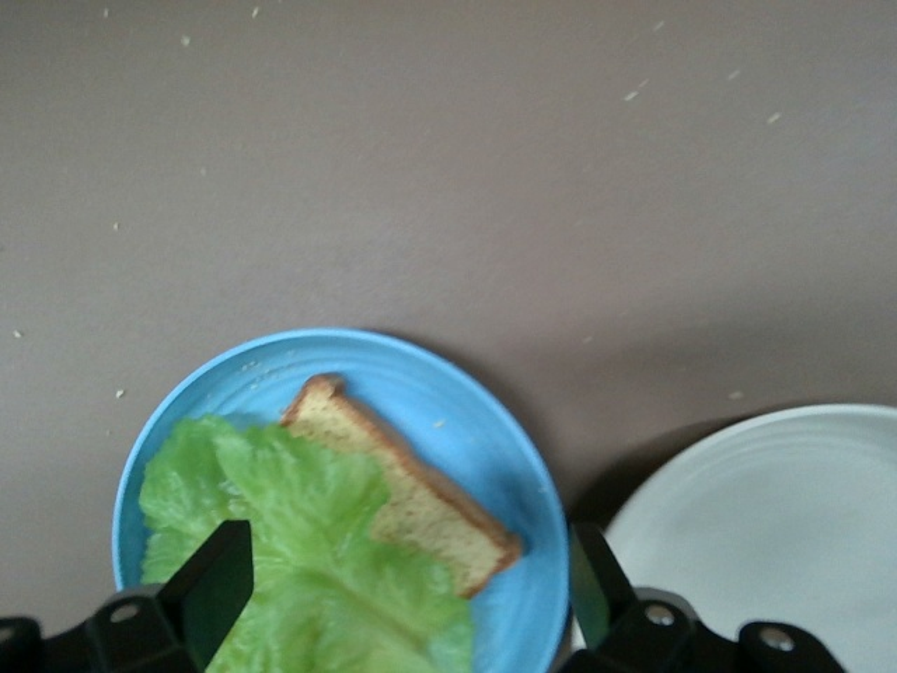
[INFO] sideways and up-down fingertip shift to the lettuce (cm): 3 to the left and 5 down
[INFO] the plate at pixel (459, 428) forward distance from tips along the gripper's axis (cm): 7
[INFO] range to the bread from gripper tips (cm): 6
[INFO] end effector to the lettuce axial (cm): 4
